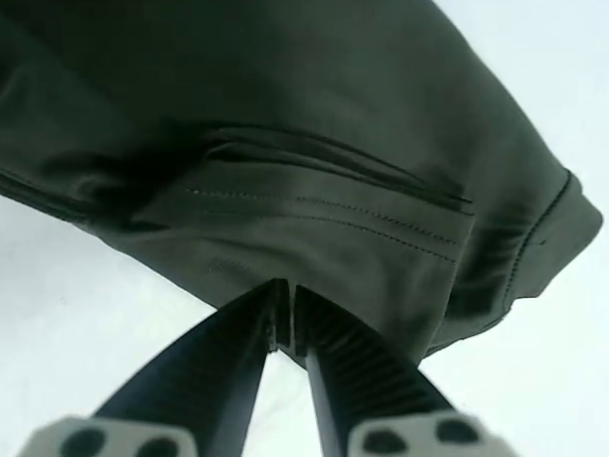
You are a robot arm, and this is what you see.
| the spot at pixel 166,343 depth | 17 cm. |
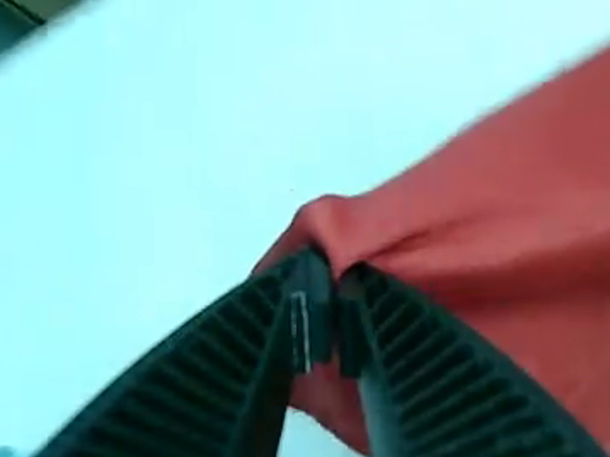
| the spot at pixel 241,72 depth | 43 cm. |
